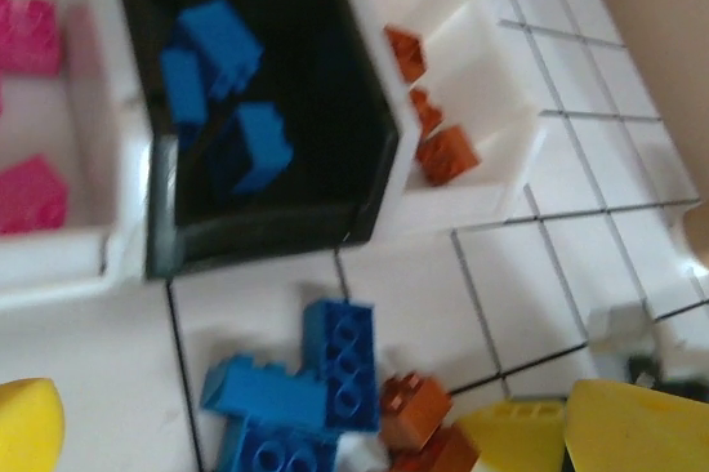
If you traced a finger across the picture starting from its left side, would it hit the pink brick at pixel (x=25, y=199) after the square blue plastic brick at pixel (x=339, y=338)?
No

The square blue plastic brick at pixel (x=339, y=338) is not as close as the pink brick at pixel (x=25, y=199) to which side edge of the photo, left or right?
Left

